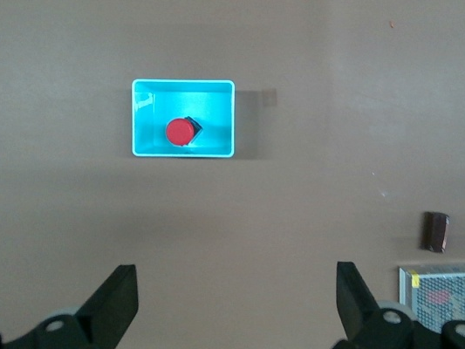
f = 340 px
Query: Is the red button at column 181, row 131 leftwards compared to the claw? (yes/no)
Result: Yes.
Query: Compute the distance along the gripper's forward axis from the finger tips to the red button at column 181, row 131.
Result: ~31 cm.
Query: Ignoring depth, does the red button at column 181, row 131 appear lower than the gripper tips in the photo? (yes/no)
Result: No.
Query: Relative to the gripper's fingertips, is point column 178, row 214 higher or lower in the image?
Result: Higher.
